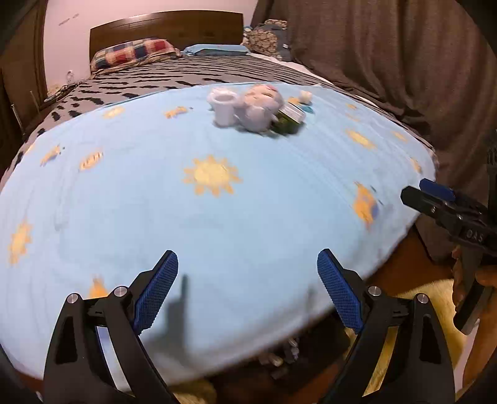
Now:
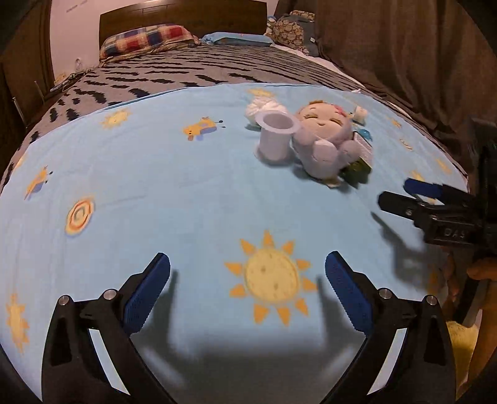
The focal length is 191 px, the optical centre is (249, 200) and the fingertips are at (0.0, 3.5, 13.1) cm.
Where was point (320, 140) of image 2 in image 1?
[252, 106]
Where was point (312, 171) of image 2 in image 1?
[248, 126]
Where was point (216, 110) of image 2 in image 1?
[189, 101]
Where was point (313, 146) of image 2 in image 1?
[246, 109]
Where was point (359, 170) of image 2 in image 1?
[286, 123]
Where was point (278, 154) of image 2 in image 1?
[226, 120]
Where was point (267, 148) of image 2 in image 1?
[218, 116]
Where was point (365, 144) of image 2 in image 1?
[297, 110]
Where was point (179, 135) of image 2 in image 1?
[161, 117]
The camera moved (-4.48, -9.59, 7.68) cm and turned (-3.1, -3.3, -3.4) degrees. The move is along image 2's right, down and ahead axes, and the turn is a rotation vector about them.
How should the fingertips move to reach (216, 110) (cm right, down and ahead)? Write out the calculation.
Match in image 1: (189, 101)
Lens distortion: too large to triangulate
Depth by eye ~ 28.4 cm
Right of the camera ~ -5.2 cm
Down from the camera ~ -14.6 cm
Offset = (right, down, depth) - fingertips = (-5.2, -14.6, 28.4) - (0.0, 3.5, 13.1) = (-5.2, -18.1, 15.3) cm
Would closing now pinch that exact spot? no
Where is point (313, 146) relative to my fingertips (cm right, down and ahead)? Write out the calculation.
Match in image 1: (246, 109)
Lens distortion: too large to triangulate
Depth by eye ~ 17.5 cm
Right of the camera ~ 6.3 cm
Down from the camera ~ -5.2 cm
Offset = (right, down, depth) - fingertips = (6.3, -5.2, 17.5) - (0.0, 3.5, 13.1) = (6.3, -8.7, 4.4) cm
Would closing now pinch that exact spot? no
